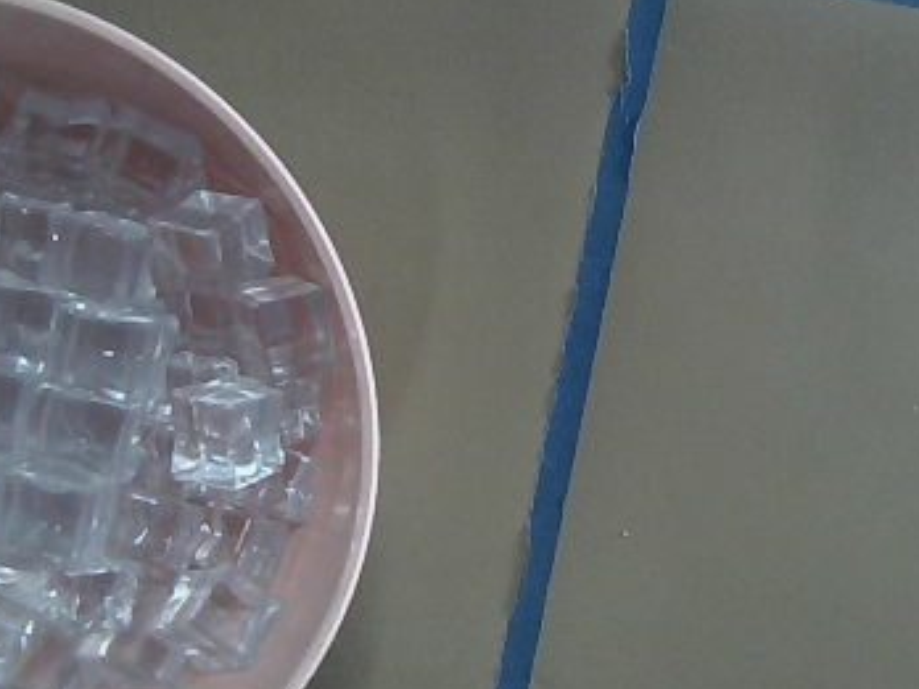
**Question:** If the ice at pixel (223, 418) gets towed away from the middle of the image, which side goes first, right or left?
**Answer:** left

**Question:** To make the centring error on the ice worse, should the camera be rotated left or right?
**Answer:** right

